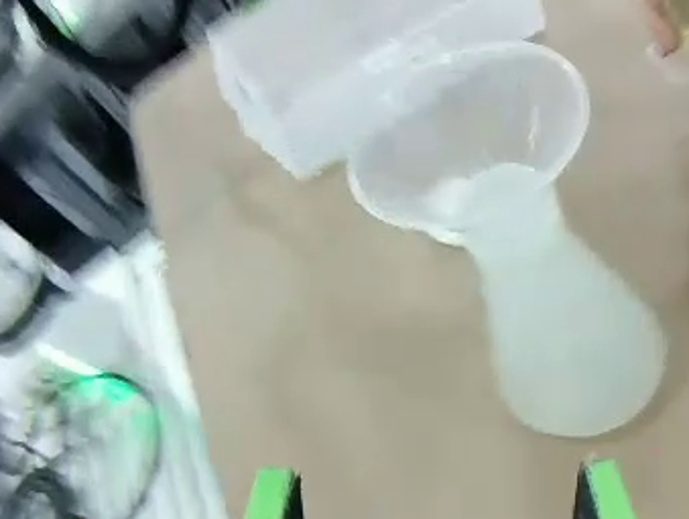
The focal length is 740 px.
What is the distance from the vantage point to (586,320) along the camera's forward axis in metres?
0.35

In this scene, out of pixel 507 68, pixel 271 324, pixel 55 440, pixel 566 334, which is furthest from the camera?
pixel 55 440

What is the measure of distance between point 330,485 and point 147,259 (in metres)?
0.55

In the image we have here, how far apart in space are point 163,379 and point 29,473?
0.21 metres

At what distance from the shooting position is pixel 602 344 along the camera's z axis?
36.0 cm

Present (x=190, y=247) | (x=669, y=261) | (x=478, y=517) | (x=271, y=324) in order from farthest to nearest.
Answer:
(x=190, y=247), (x=271, y=324), (x=669, y=261), (x=478, y=517)

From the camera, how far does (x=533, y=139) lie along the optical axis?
11.79 inches

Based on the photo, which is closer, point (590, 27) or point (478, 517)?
point (478, 517)

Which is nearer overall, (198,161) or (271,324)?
(271,324)

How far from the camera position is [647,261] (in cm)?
45.3

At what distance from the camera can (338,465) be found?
483 millimetres

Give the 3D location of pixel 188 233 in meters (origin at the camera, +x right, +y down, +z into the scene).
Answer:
(-0.151, -0.026, 0.703)

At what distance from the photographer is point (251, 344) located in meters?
0.58

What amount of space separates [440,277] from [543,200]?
0.777ft

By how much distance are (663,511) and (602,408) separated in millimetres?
68

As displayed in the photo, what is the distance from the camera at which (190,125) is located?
81.5 centimetres

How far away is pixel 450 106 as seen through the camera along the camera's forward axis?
313mm

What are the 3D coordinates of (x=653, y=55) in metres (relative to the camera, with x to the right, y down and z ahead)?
(0.247, -0.169, 0.549)

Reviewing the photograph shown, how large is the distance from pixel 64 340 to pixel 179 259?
0.22 meters

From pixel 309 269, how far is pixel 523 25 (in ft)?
0.92

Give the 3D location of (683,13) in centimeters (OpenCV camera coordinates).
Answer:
(22.5, -17.0, 44.4)

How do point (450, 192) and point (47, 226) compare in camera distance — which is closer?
point (450, 192)

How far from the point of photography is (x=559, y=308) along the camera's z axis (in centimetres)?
33.7
